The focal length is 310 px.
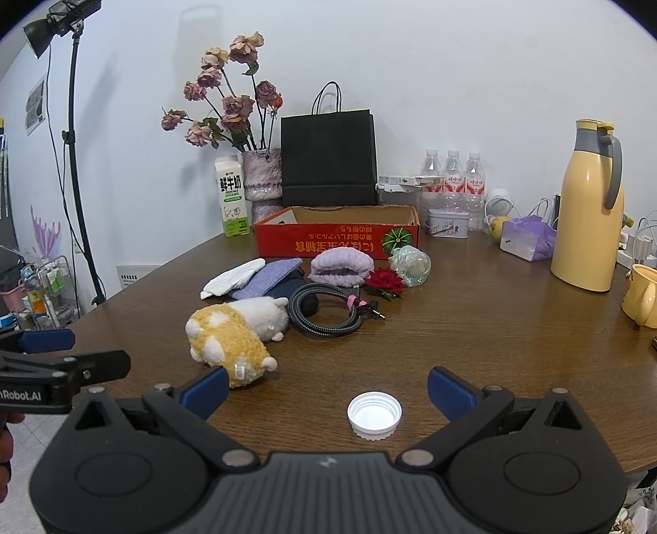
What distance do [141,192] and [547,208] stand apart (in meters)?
1.488

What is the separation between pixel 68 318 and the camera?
50.92 inches

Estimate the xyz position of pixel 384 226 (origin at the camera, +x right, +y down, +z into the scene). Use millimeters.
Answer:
(100, -128, 550)

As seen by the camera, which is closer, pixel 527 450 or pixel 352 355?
pixel 527 450

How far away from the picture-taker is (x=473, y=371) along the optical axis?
0.278 m

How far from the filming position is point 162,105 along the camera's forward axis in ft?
2.842

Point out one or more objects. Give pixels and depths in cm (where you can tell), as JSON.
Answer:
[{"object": "yellow thermos", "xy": [589, 209]}, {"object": "coiled black cable", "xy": [324, 308]}, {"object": "yellow mug", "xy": [643, 299]}, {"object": "lilac towel roll", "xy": [340, 267], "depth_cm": 45.5}, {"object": "clear green ball", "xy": [410, 263]}, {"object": "white bottle cap", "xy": [375, 415], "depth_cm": 22.4}]

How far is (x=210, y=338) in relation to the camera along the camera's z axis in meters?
0.261

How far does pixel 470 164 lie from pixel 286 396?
2.590 feet

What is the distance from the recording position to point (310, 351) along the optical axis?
1.077 feet

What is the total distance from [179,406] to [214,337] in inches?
7.76

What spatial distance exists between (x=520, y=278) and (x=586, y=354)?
0.763 feet

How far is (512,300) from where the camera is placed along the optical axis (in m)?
0.405

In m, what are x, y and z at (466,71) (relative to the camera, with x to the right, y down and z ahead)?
(0.390, -0.643, 0.631)

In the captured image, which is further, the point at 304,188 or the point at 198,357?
the point at 304,188

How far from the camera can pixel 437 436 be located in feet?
0.208

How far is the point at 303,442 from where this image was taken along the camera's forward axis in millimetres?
217
